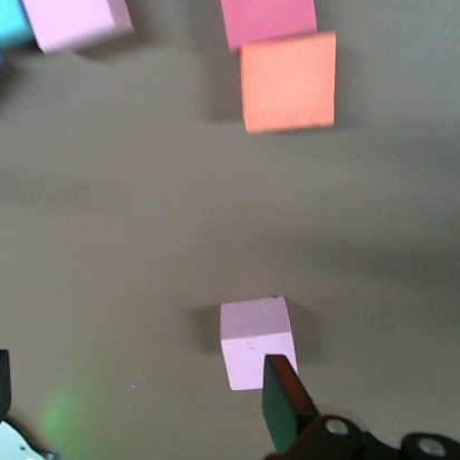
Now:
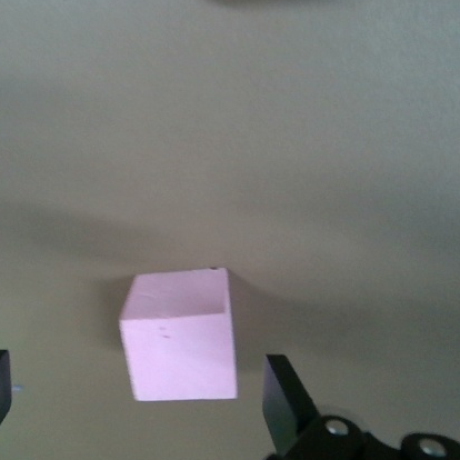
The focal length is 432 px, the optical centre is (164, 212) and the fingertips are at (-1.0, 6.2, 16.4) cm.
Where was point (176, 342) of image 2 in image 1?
[257, 352]
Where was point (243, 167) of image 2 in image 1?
[293, 231]
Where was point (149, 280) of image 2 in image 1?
[231, 308]
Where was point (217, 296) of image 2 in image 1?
[281, 319]
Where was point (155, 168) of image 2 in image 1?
[231, 234]
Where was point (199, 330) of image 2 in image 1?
[273, 343]
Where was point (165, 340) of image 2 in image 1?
[250, 350]
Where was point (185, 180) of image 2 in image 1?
[252, 241]
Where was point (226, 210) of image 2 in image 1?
[281, 259]
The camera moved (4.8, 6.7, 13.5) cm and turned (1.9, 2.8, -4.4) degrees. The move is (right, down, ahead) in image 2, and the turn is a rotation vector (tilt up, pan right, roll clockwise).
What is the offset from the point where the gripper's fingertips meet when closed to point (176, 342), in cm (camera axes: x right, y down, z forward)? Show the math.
Same point in image 1: (257, 352)
Lens distortion: small
With the camera's turn undone = (257, 352) rotated by (-1.9, -2.8, 4.4) degrees = (225, 373)
Shift in x = 225 − 176 = 49 px
Pixels from centre = 225 − 164 = 61 px
Depth = (focal length × move right − pixels from centre × move ahead) / shift = (432 × 4.8 − 61 × 13.5) / 49 = (2073.6 − 823.5) / 49 = 1250.1 / 49 = 25.5 cm
Right of the camera = (x − centre x) × depth / focal length = (176 − 164) × 25.5 / 432 = 0.7 cm
Down from the camera = (y − centre y) × depth / focal length = (342 − 212) × 25.5 / 432 = 7.7 cm
From the fingertips = (right, down, depth) − fingertips = (0.7, 7.7, 25.5) − (-1.0, 6.2, 16.4) = (1.7, 1.5, 9.1) cm
Between the fingers? no
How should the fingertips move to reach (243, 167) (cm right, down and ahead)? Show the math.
Same point in image 1: (293, 231)
Lens distortion: small
With the camera's turn undone = (293, 231) rotated by (-1.9, -2.8, 4.4) degrees = (268, 254)
Shift in y = 254 − 167 = 87 px
Pixels from centre = 254 − 212 = 42 px
Depth = (focal length × move down − pixels from centre × move ahead) / shift = (432 × 6.7 − 42 × 13.5) / 87 = (2894.4 − 567) / 87 = 2327.4 / 87 = 26.8 cm
Right of the camera = (x − centre x) × depth / focal length = (243 − 164) × 26.8 / 432 = 4.9 cm
Down from the camera = (y − centre y) × depth / focal length = (167 − 212) × 26.8 / 432 = -2.8 cm
From the fingertips = (right, down, depth) − fingertips = (4.9, -2.8, 26.8) − (-1.0, 6.2, 16.4) = (5.9, -9.0, 10.4) cm
Between the fingers? no
